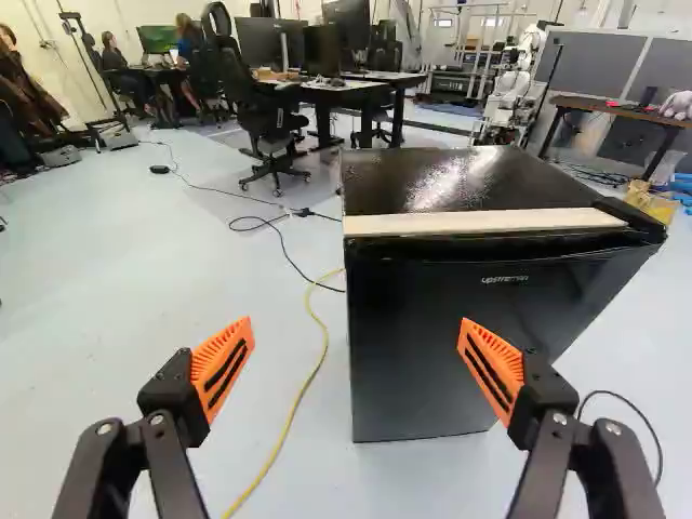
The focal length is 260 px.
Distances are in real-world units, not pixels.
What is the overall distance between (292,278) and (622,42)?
137.22 inches

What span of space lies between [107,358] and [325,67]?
81.33 inches

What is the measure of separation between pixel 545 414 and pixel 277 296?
130.3cm

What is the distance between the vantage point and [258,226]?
6.006 feet

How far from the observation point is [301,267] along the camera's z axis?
1.485 metres

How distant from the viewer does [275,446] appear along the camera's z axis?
81.7 centimetres

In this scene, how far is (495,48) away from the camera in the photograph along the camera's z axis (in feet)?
15.370

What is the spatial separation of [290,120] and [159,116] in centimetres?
394.2

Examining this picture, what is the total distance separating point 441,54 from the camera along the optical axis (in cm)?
518.1

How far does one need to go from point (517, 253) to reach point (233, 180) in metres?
2.668

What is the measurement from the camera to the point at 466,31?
4.722 meters

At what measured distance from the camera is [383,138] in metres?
2.910

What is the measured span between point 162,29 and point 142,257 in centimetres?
359.8

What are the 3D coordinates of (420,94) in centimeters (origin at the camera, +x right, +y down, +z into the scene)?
(132.2, -361.9, 536.5)

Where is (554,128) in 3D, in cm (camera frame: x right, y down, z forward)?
(197.0, -139.8, 254.4)

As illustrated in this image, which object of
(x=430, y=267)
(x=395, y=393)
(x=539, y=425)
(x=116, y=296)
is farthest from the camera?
(x=116, y=296)

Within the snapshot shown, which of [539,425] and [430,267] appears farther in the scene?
[430,267]

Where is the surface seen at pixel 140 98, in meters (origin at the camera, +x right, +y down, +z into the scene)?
(-3.880, -3.036, 4.538)

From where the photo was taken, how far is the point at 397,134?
8.311 ft

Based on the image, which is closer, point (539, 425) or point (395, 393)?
point (539, 425)

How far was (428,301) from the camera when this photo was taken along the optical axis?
15.56 inches

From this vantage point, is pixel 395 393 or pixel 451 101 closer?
pixel 395 393

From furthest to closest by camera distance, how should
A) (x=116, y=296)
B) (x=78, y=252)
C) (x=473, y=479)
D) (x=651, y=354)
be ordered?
1. (x=78, y=252)
2. (x=116, y=296)
3. (x=651, y=354)
4. (x=473, y=479)
